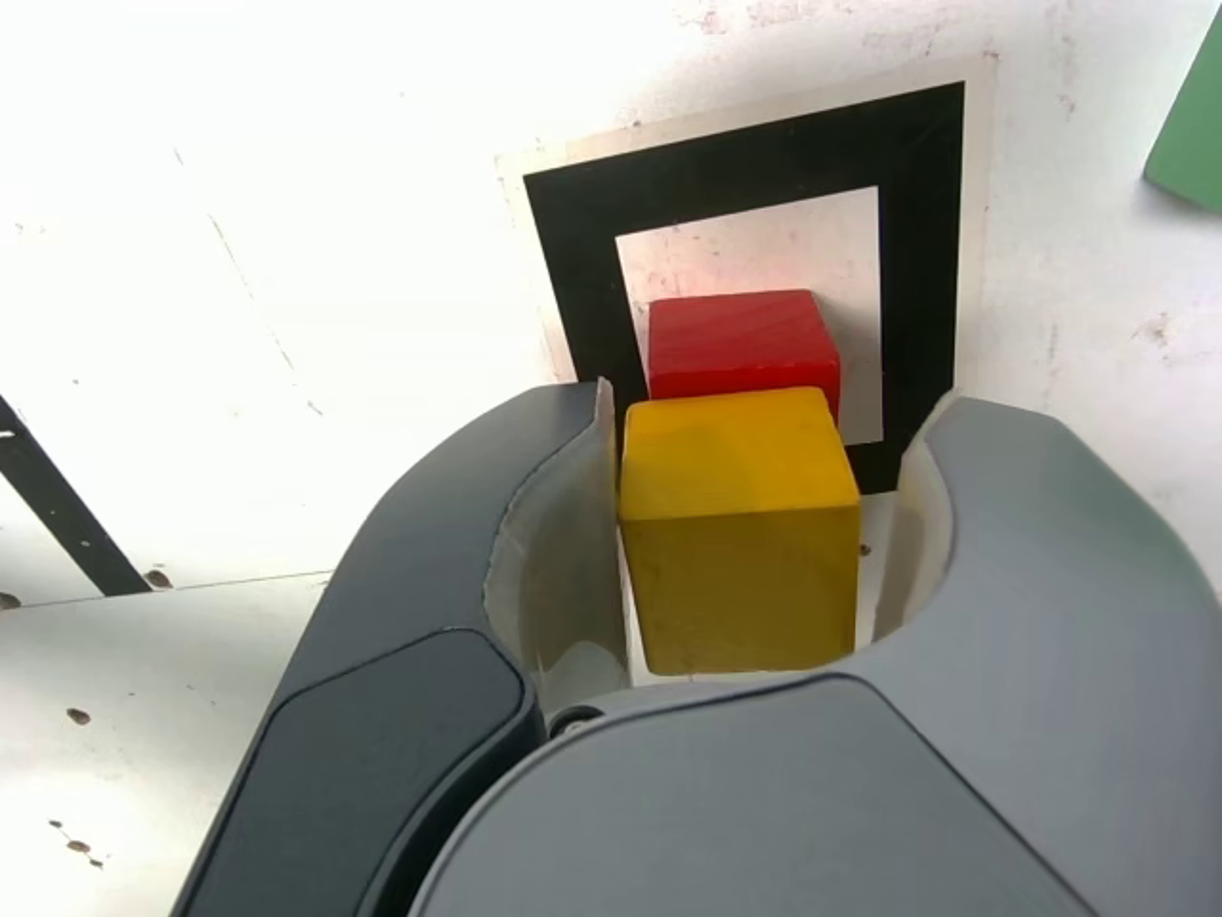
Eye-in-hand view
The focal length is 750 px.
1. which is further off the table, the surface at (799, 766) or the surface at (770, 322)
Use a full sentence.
The one that's higher is the surface at (799, 766).
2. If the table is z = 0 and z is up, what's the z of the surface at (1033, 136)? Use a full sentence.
Measured up from the table, the surface at (1033, 136) is at 0.00 m.
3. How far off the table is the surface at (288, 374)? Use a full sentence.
Measured up from the table, the surface at (288, 374) is at 0.00 m.
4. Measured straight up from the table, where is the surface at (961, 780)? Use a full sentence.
The surface at (961, 780) is 0.15 m above the table.
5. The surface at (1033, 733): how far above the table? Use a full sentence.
Relative to the table, the height of the surface at (1033, 733) is 0.14 m.
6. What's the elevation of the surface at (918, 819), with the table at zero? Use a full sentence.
Measured up from the table, the surface at (918, 819) is at 0.15 m.
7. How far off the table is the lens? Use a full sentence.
The lens's height over the table is 0.18 m.
